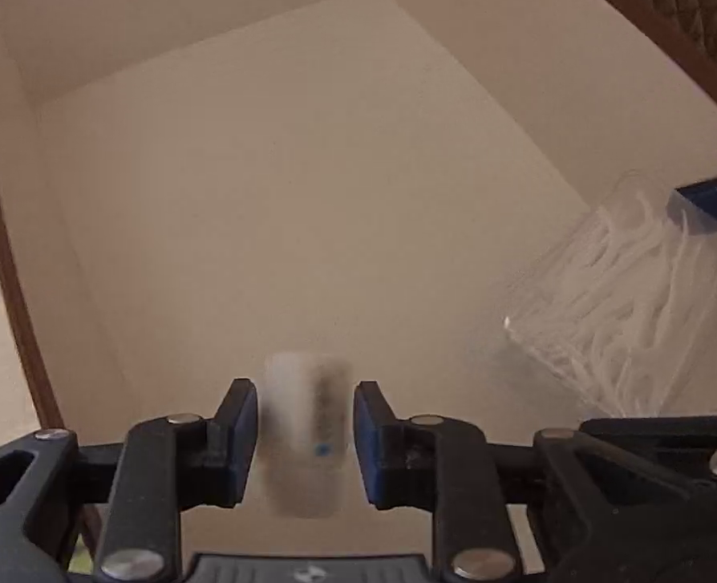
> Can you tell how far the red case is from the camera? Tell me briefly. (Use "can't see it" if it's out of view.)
can't see it
> Tell which is farther away: pixel (303,528) or pixel (468,202). Use a full sentence.
Looking at pixel (303,528) and pixel (468,202), the one further back is pixel (468,202).
> In three-dimensional space, how far apart are pixel (658,484) and pixel (499,244)? Tell me briefly.
The distance from pixel (658,484) to pixel (499,244) is 8.1 inches.
